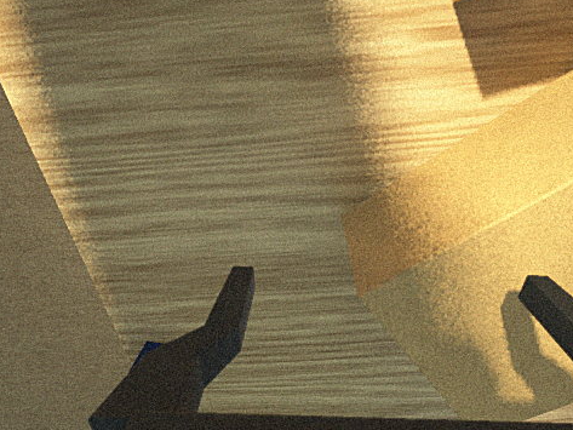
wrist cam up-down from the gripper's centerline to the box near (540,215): Up by 1.7 cm.
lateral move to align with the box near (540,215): Right by 5.6 cm.
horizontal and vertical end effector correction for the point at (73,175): Left by 16.7 cm, up by 0.3 cm.
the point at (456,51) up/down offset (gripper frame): Up by 6.9 cm.
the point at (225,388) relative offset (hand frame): Left by 9.7 cm, down by 18.9 cm, forward by 9.0 cm.
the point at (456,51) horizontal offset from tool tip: Right by 4.7 cm.
